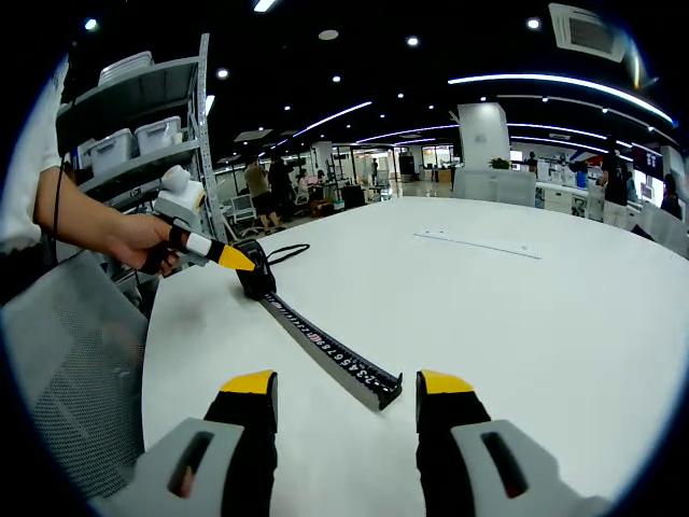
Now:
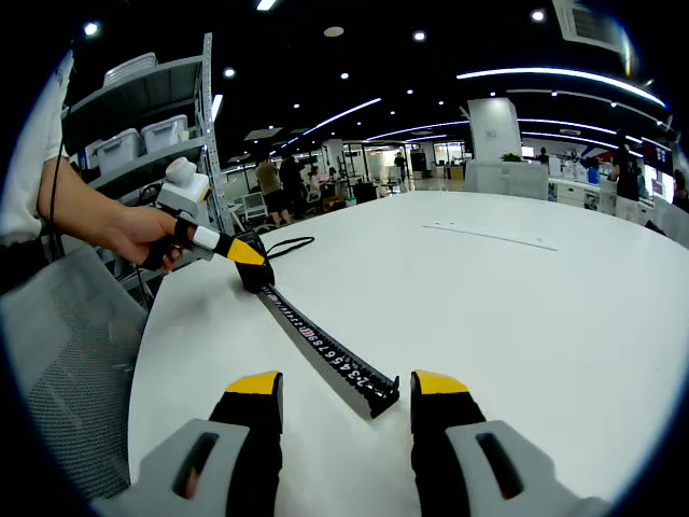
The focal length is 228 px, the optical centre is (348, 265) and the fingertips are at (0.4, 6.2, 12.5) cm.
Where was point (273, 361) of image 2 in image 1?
[283, 364]
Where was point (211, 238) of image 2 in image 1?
[203, 244]
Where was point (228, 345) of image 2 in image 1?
[236, 350]
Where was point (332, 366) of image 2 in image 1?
[341, 367]
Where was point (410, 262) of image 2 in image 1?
[403, 270]
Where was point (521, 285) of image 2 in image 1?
[508, 292]
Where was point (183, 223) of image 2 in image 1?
[177, 230]
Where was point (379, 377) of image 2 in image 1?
[384, 375]
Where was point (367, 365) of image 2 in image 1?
[373, 365]
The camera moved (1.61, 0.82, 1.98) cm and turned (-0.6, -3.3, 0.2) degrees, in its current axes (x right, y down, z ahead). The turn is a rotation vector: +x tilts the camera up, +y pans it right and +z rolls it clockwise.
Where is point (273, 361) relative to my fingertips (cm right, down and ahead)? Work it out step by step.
Same point in image 1: (283, 364)
Lens distortion: small
Without the rotation = (283, 364) rotated by (0.6, 3.3, -0.2) degrees = (298, 360)
Disparity in x = 298 - 273 = 25 px
Pixels from centre = 298 - 348 = -50 px
Depth = (focal length * move right - pixels from centre * move ahead) / disparity = (228 * 1.61 - (-50) * 1.98) / 25 = (367.08 - (-99)) / 25 = 466.08 / 25 = 18.6 cm
Right of the camera: about -6.7 cm
Down from the camera: about 8.7 cm
Offset = (right, down, depth) - fingertips = (-6.7, 8.7, 18.6) - (0.4, 6.2, 12.5) = (-7.1, 2.5, 6.1) cm
If I closed now, would that point be between the fingertips? no
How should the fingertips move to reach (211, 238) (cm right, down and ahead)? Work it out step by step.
Same point in image 1: (203, 244)
Lens distortion: too large to triangulate
Estimated depth: about 24.6 cm
Right of the camera: about -17.0 cm
Down from the camera: about -3.4 cm
Offset = (right, down, depth) - fingertips = (-17.0, -3.4, 24.6) - (0.4, 6.2, 12.5) = (-17.4, -9.6, 12.1) cm
If I closed now, would that point be between the fingertips? no
